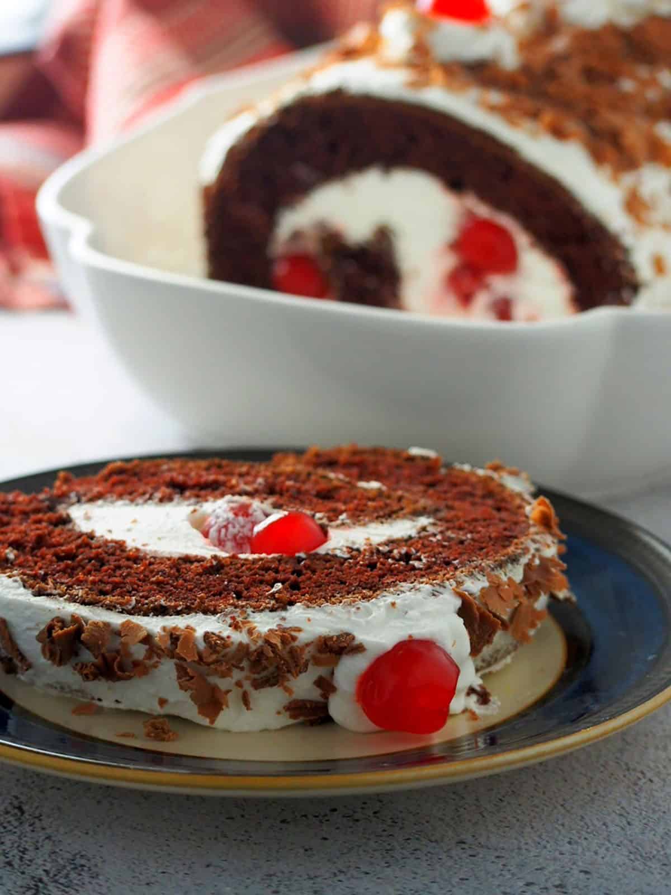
I'd like to know the width of the red cherry on cake at <409, 687>. A rough figure will do.

21 mm.

